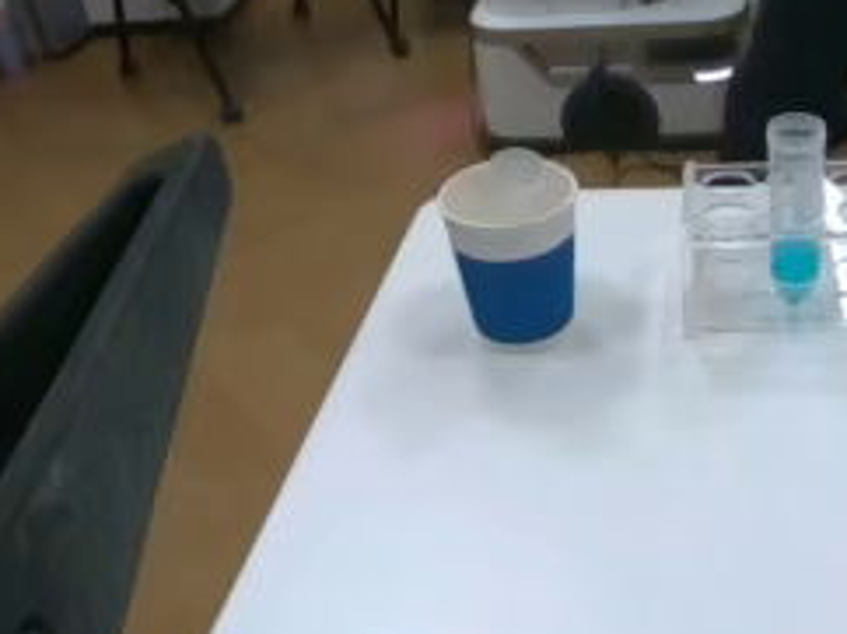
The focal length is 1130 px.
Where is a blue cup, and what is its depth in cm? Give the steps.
Location: (512, 197)
Opposite edges: (507, 152), (507, 345)
Size in the image = 345 - 152 = 193 px
Physical size ≈ 11.1 cm
Distance from the camera = focal length * physical size / size in the image = 1130 * 11.1 / 193 = 65.0 cm
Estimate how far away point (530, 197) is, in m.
0.646
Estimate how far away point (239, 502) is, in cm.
158.2
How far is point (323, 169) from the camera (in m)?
2.450
